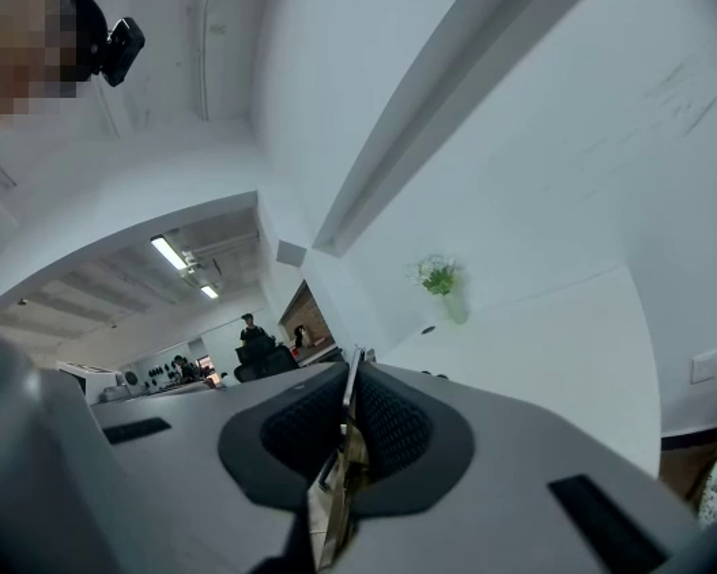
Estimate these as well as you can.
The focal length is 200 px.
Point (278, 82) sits 92.3 cm from the camera.
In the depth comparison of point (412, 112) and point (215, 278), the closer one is point (412, 112).
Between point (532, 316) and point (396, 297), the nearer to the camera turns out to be point (532, 316).
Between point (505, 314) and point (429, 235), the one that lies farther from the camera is point (429, 235).
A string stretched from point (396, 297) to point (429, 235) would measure 45.1 cm.
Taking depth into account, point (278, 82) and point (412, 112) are 110.8 cm apart.
